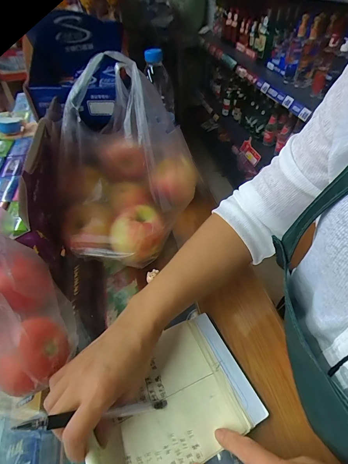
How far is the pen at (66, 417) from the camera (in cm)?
24.7
